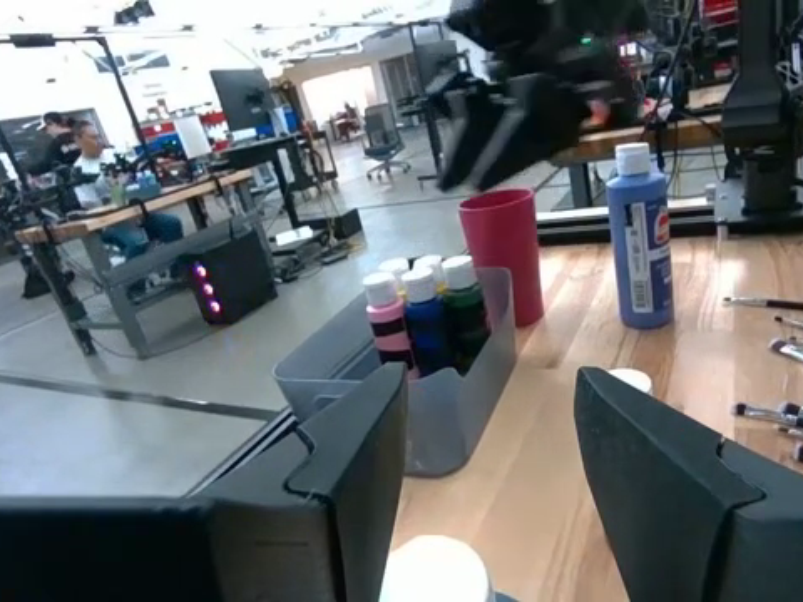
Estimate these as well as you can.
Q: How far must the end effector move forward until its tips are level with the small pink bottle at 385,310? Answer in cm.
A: Approximately 33.3 centimeters
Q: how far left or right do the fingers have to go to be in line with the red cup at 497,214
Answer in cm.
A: 3.6 centimeters right
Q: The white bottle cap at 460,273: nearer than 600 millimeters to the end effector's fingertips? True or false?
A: True
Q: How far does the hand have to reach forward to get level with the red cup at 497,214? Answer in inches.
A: Approximately 16.2 inches
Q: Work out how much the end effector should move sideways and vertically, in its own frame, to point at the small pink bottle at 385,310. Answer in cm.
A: 6.3 centimeters left, then 10.4 centimeters down
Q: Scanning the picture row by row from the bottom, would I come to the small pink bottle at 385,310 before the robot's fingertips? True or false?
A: False
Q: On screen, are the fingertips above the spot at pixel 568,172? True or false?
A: False
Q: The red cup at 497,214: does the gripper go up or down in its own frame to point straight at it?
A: Down
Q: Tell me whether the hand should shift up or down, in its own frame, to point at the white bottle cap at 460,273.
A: Down
